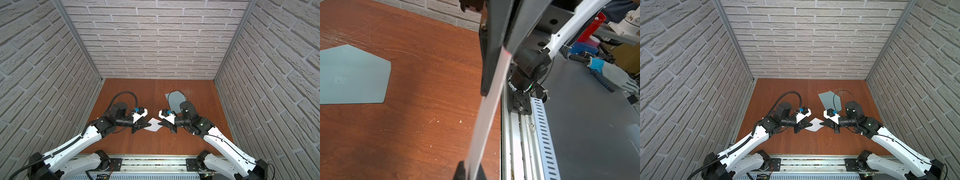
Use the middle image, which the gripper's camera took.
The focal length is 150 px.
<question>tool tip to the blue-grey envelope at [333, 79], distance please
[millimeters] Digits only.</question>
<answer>437</answer>
